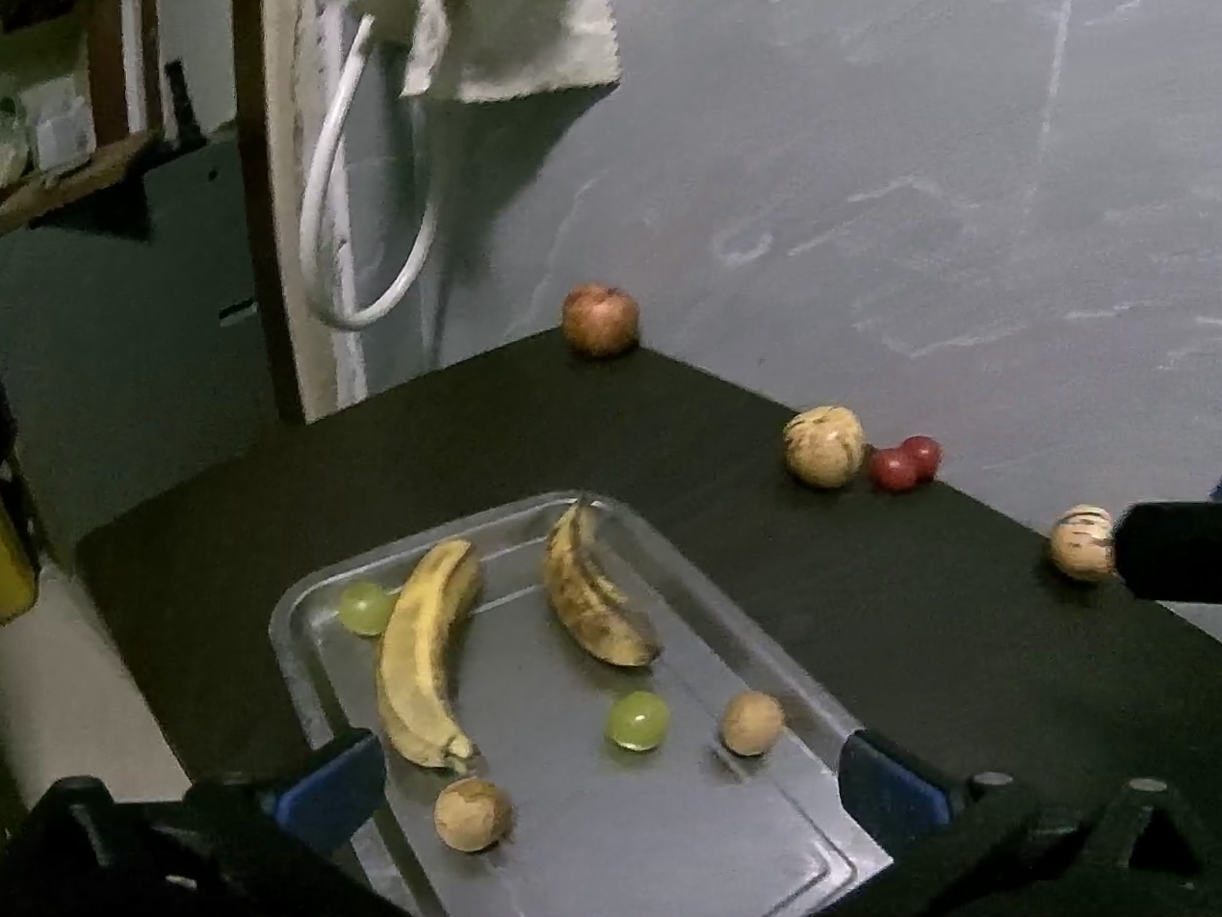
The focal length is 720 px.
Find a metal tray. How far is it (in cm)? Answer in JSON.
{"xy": [798, 676], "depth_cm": 31.8}
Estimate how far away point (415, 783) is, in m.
0.28
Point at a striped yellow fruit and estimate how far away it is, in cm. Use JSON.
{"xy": [824, 445], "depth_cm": 43.0}
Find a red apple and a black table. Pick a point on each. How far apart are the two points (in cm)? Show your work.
Red apple: pixel (601, 320), depth: about 55.6 cm
Black table: pixel (991, 667), depth: about 35.0 cm
Gap in the image plane: about 33.3 cm
Depth gap = 55.6 - 35.0 = 20.6 cm
Total distance = sqrt(gap in the image plane^2 + depth gap^2) = sqrt(33.3^2 + 20.6^2) = 39.2 cm
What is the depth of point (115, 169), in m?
0.66
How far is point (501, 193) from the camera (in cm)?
63.4
